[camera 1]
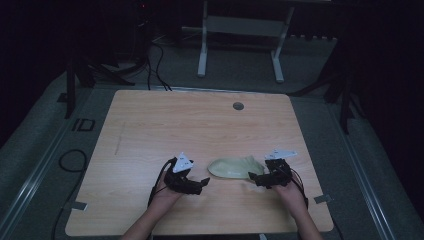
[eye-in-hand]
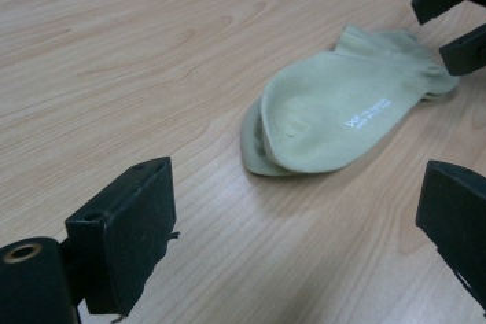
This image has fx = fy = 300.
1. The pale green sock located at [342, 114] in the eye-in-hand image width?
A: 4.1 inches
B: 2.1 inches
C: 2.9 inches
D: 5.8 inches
C: 2.9 inches
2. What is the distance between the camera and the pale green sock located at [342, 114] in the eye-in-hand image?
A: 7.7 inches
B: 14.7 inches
A: 7.7 inches
